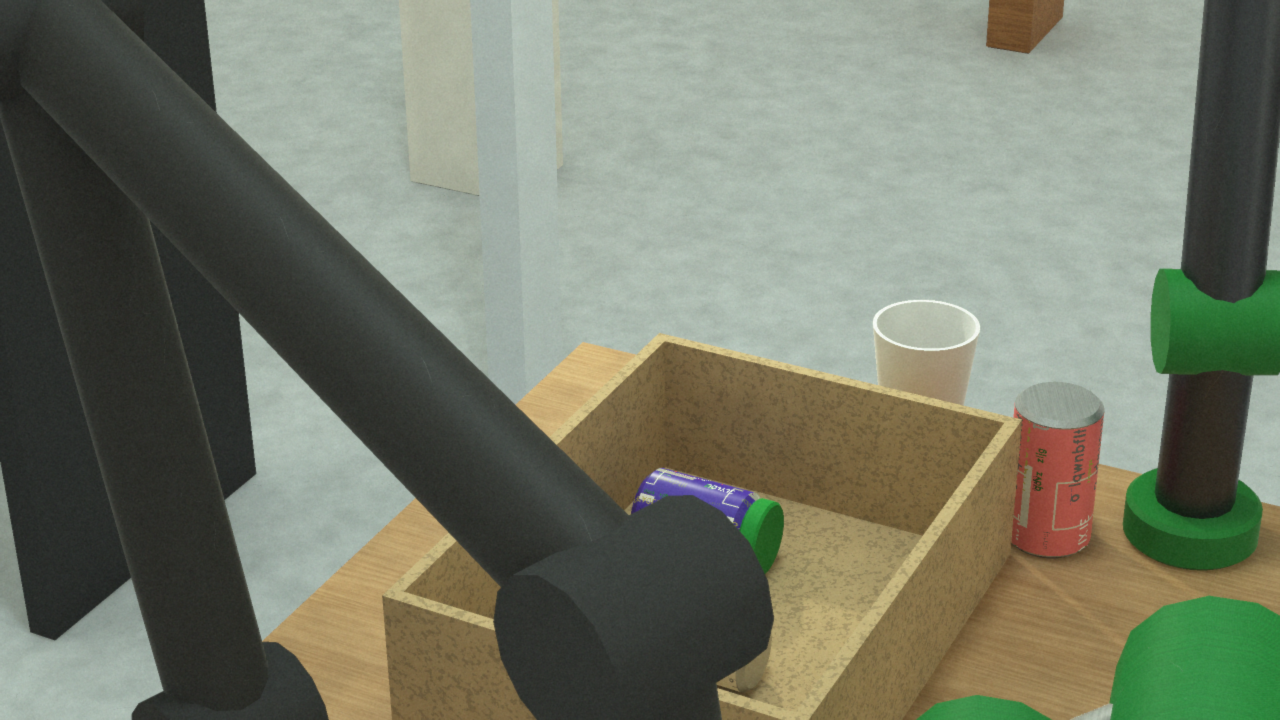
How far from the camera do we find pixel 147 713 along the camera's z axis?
130.1 cm

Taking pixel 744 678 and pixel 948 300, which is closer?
pixel 744 678

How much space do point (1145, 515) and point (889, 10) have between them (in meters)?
3.666

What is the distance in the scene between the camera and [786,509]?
1749 millimetres

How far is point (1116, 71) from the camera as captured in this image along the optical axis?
4876mm

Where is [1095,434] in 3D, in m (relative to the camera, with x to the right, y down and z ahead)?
(0.337, 0.055, 1.645)

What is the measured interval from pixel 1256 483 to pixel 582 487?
2639mm

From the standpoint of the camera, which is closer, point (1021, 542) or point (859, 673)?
point (859, 673)

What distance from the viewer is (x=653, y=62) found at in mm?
4946

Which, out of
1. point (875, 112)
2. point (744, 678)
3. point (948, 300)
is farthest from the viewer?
point (875, 112)

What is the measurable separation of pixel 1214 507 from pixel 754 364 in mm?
363

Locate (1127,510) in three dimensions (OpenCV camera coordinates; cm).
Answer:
(37.4, 11.5, 170.3)

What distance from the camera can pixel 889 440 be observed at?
5.544 feet

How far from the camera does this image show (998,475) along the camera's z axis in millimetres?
1613

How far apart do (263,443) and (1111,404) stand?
1373mm

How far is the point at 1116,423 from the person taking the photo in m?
3.571

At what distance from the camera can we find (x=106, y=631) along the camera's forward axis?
3.103m
